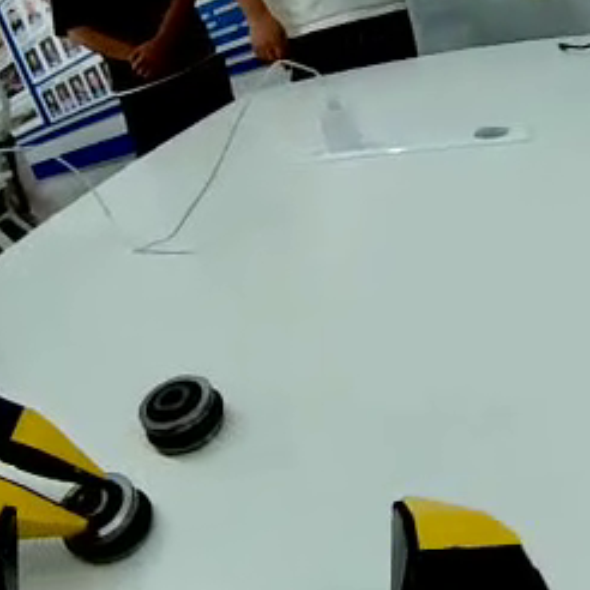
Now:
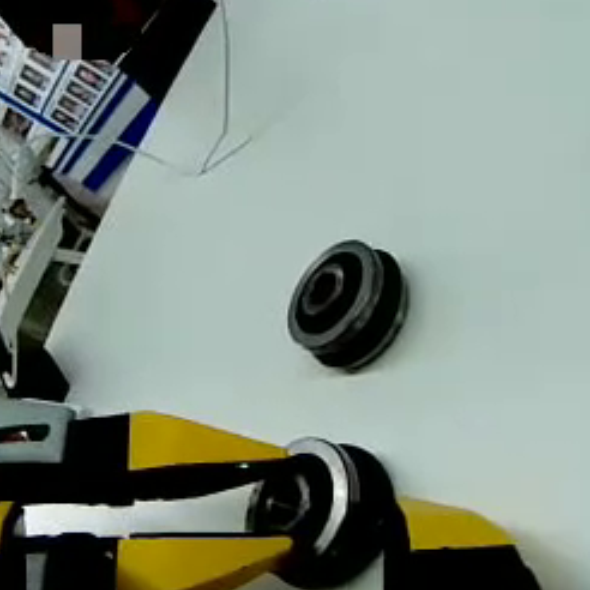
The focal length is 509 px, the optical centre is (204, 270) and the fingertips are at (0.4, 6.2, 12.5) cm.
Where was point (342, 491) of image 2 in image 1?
[124, 512]
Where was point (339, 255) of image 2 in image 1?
[191, 382]
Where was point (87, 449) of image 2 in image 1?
out of view
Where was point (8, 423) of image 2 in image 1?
out of view
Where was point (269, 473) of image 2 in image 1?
[88, 482]
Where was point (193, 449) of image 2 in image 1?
[52, 446]
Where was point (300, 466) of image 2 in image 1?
[108, 486]
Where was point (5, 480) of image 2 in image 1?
out of view
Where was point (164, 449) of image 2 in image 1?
[35, 437]
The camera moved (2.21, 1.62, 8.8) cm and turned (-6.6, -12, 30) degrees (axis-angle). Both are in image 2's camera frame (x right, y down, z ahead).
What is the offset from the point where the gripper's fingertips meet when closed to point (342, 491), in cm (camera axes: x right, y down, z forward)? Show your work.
In image 1: (124, 512)
Lens distortion: too large to triangulate
Estimated depth ≈ 11.8 cm
Right of the camera ≈ 3.5 cm
Down from the camera ≈ 5.7 cm
From the fingertips = (right, down, depth) - fingertips = (3.5, 5.7, 11.8) - (0.4, 6.2, 12.5) = (3.1, -0.5, -0.7) cm
Between the fingers? maybe
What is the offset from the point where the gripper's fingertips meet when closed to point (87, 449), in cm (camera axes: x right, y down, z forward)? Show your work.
In image 1: out of view, so can't triangulate
Estimated depth ≈ 14.6 cm
Right of the camera ≈ -3.6 cm
Down from the camera ≈ 5.5 cm
From the fingertips = (right, down, depth) - fingertips = (-3.6, 5.5, 14.6) - (0.4, 6.2, 12.5) = (-4.0, -0.7, 2.1) cm
Between the fingers? no
